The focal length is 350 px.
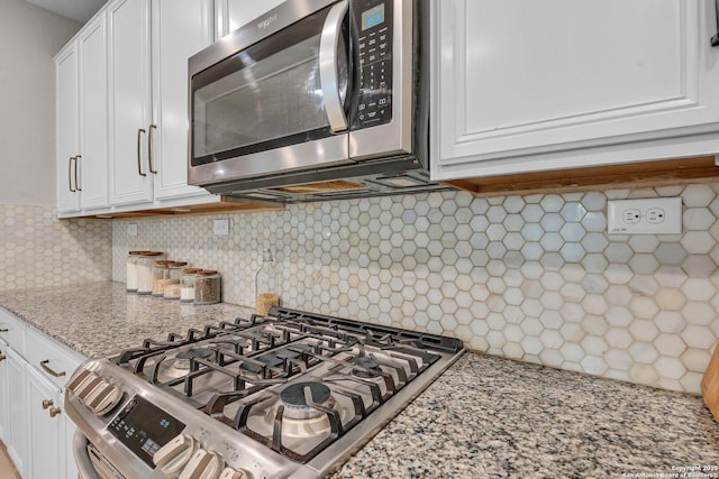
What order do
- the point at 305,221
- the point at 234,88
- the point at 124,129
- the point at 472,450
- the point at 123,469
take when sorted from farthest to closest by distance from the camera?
the point at 124,129, the point at 305,221, the point at 234,88, the point at 123,469, the point at 472,450

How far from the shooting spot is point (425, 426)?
2.00ft

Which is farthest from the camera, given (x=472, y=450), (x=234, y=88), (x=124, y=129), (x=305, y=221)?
(x=124, y=129)

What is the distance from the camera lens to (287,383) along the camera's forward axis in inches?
29.5

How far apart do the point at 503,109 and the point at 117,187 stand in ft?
5.86

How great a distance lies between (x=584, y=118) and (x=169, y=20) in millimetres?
1506

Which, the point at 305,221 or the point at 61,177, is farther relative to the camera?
the point at 61,177

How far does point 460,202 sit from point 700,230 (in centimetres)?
51

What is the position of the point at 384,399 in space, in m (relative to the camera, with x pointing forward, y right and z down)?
(0.68, 0.05, 0.31)

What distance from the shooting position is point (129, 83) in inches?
63.4

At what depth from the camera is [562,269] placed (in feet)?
2.86

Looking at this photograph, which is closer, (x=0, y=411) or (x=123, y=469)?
(x=123, y=469)

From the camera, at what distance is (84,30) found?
1.92m

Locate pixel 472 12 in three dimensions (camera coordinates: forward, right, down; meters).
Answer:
(0.69, 0.22, -0.45)

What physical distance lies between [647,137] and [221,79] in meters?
1.06

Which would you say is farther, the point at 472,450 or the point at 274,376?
the point at 274,376

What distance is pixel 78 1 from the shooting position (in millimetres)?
2162

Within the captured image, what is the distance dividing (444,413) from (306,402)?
26cm

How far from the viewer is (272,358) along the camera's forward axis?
0.89m

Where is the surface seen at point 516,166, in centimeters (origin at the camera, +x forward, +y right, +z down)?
(66, 30, -14)

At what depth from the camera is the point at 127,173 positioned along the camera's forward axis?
164 cm

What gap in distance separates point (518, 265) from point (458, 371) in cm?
32

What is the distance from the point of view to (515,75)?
650 mm
